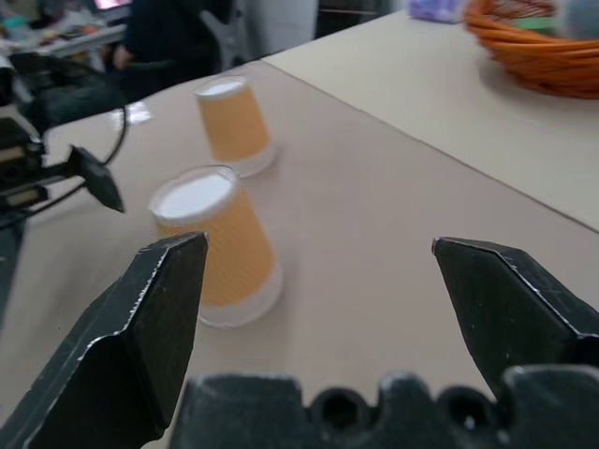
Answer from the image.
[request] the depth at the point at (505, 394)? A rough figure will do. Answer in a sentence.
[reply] Looking through the camera, the point at (505, 394) is about 50 millimeters away.
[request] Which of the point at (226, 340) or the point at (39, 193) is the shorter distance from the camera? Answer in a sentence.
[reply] Between the point at (226, 340) and the point at (39, 193), the one closer to the camera is the point at (226, 340).
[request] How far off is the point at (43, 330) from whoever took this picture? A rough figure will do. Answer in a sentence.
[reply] Relative to the camera, the point at (43, 330) sits at a depth of 270 millimeters.
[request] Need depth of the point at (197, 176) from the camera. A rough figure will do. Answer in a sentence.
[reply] Measured from the camera, the point at (197, 176) is 225 millimeters away.
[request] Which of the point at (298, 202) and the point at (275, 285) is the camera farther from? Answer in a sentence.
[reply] Checking the point at (298, 202) against the point at (275, 285), the farther from the camera turns out to be the point at (298, 202).
